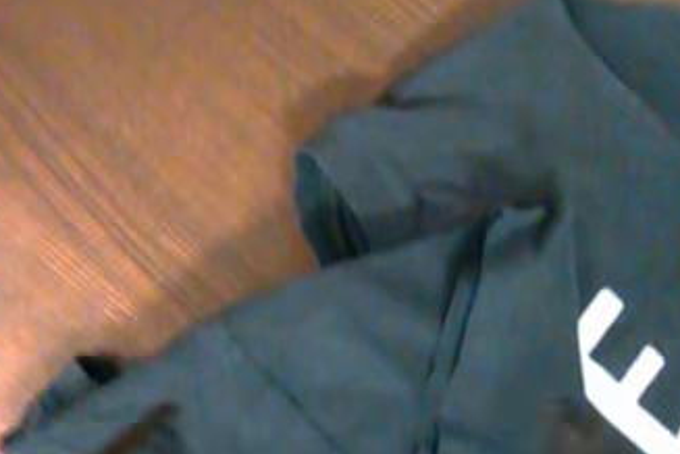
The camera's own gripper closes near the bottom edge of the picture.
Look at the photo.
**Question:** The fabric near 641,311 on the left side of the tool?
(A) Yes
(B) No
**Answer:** (B)

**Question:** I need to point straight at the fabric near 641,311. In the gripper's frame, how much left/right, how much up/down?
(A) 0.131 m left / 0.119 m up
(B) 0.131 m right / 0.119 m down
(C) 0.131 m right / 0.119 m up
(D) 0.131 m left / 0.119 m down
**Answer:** (B)

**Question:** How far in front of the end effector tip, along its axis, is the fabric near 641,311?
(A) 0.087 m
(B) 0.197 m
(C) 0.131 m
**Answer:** (B)

